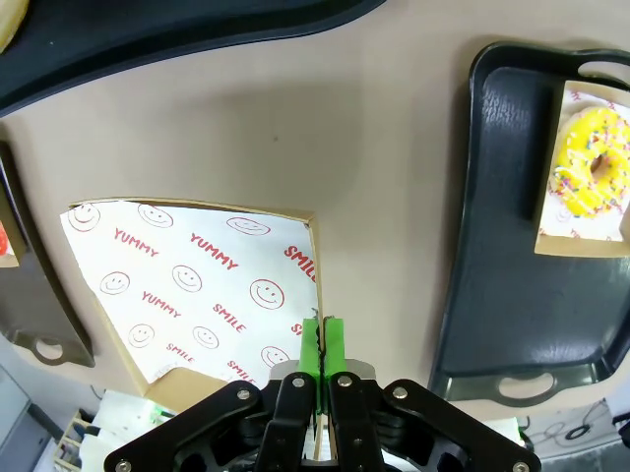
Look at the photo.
depth to the surface at x=385, y=374: 41.5 cm
depth reading for the surface at x=15, y=235: 33.6 cm
the surface at x=424, y=258 camera depth: 32.3 cm
the surface at x=354, y=32 depth (from camera): 23.1 cm
viewer distance to the surface at x=455, y=65: 23.2 cm
depth to the surface at x=83, y=289: 40.9 cm
3D dist the surface at x=354, y=32 to the surface at x=385, y=374: 37.0 cm
the surface at x=455, y=65 / the surface at x=15, y=235 distance: 51.1 cm
